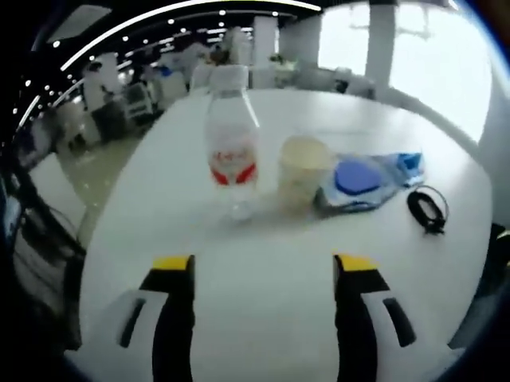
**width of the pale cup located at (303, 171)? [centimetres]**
About 5.5cm.

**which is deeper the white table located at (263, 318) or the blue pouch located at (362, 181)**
The blue pouch.

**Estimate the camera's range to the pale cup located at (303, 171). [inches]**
About 6.9in.

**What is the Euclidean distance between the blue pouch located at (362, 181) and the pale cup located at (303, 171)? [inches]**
About 5.9in.

